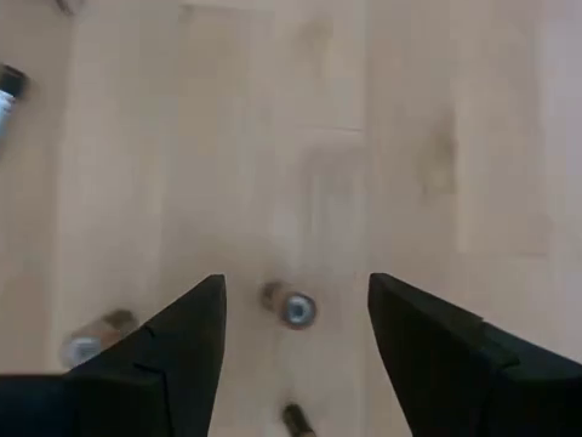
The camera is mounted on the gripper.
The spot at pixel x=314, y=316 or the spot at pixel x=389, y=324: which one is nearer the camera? The spot at pixel x=389, y=324.
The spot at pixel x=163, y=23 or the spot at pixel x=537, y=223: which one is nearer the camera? The spot at pixel x=163, y=23.
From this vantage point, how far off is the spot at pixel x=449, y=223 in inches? Approximately 8.0 inches.
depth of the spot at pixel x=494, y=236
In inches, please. Approximately 8.2 inches.
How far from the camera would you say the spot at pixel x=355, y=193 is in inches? Approximately 7.7 inches.
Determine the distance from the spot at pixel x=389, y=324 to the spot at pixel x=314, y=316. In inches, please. Approximately 3.7 inches.
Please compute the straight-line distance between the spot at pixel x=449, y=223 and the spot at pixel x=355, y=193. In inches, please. Approximately 2.0 inches.
